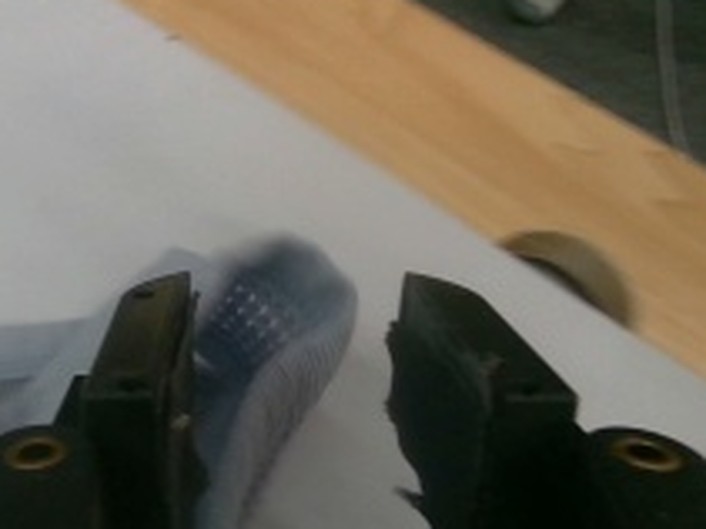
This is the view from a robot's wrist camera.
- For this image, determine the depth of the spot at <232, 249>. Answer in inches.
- 8.3 inches
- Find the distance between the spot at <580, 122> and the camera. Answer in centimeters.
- 29.8 centimeters
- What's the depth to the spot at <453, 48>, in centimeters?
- 30.5 centimeters
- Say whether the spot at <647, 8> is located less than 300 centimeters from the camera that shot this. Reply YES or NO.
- YES
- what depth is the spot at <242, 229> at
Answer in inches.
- 8.5 inches
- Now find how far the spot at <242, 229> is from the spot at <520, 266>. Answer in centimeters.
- 8.5 centimeters
